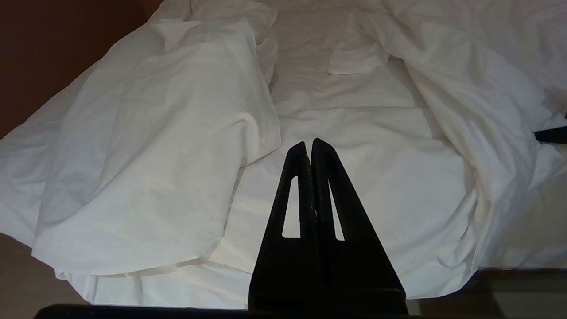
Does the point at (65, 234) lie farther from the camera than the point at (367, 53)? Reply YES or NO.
NO.
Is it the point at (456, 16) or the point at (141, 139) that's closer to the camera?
The point at (141, 139).
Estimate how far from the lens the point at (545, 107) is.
~390 millimetres.
